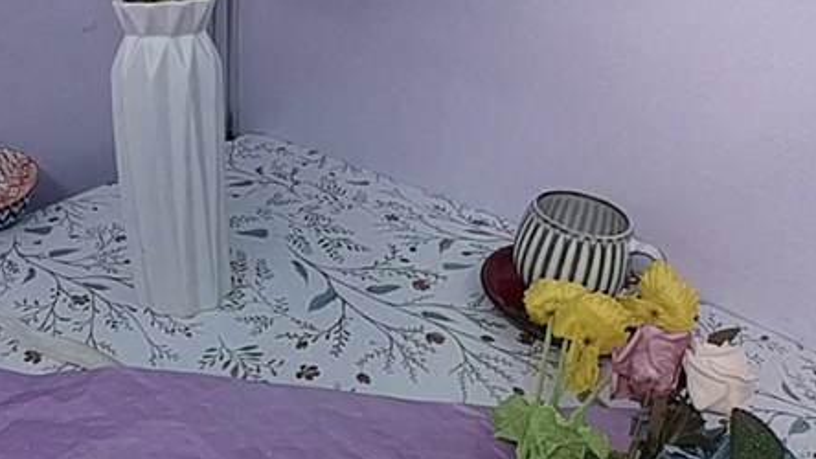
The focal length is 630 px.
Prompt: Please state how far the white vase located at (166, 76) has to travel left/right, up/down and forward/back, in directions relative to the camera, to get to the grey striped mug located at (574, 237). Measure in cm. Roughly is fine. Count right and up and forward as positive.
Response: [29, -10, 8]

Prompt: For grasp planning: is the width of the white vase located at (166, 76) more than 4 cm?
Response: yes

